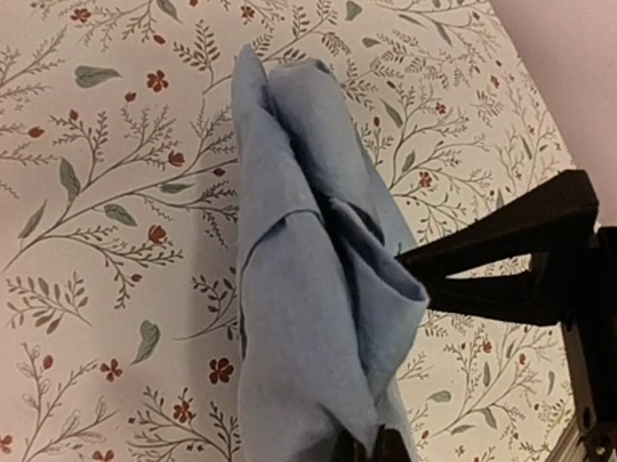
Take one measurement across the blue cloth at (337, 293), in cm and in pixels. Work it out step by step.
True size ≈ 5.2 cm
Endpoints: (239, 295), (426, 292)
Size in pixels = √((426 - 239)² + (295 - 292)²) = 187 px
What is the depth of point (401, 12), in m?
0.462
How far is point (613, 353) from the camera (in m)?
0.132
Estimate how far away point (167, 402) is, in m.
0.237
